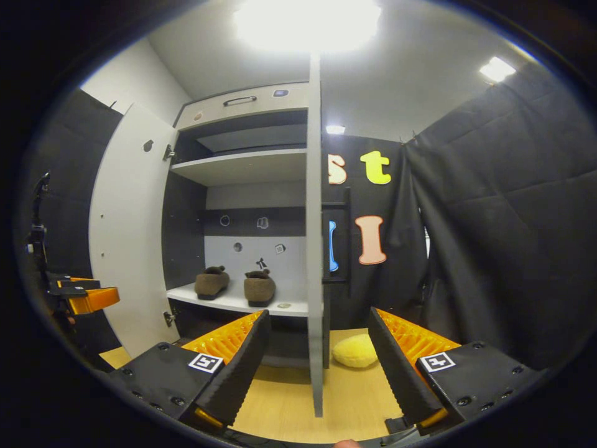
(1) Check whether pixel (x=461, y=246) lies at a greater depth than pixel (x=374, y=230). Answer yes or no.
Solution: No
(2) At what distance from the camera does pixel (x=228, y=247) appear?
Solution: It's about 774mm away.
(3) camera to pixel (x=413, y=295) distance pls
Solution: 970mm, roughly.
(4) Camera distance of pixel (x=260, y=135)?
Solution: Somewhere near 679mm.
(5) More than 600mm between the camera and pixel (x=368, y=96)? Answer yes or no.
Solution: Yes
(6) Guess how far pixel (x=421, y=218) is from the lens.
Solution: Close to 1067mm.
